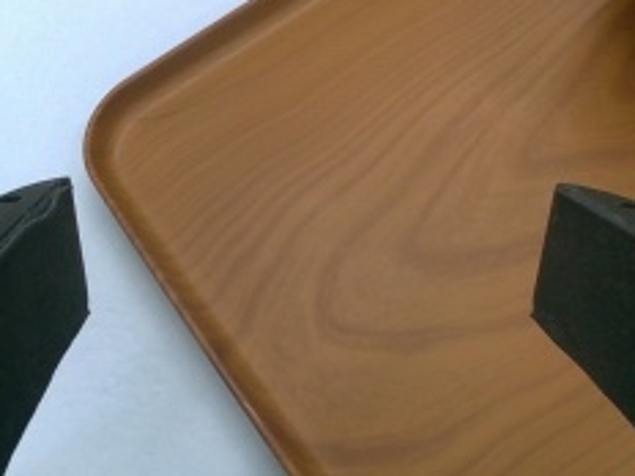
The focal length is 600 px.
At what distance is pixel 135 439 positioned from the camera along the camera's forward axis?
0.620 feet

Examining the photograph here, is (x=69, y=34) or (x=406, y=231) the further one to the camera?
(x=69, y=34)

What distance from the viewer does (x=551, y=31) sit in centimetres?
24.2

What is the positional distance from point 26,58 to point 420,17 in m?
0.175

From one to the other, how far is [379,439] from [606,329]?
10.6cm

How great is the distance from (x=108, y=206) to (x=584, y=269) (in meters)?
0.173

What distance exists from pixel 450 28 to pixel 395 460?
169mm

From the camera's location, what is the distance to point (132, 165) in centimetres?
22.8

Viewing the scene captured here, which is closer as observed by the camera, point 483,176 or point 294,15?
point 483,176

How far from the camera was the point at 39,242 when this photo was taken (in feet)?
0.282

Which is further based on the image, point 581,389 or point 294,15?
point 294,15

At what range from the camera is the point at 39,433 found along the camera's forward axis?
0.626ft

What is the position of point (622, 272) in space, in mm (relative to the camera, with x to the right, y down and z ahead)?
(44, 5, 89)

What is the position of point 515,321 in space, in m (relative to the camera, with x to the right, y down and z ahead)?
(0.063, 0.027, 0.197)

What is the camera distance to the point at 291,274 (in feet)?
0.678

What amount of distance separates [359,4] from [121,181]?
4.95 inches

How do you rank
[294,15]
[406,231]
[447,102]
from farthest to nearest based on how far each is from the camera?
[294,15] > [447,102] > [406,231]

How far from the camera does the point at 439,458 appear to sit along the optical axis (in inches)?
7.17

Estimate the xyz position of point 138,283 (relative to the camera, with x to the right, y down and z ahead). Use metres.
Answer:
(-0.065, 0.016, 0.209)

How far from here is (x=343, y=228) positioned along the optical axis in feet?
0.698

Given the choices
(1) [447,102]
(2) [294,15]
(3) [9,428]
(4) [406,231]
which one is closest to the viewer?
(3) [9,428]

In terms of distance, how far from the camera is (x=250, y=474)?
0.183 metres

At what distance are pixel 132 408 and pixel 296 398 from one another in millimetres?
55
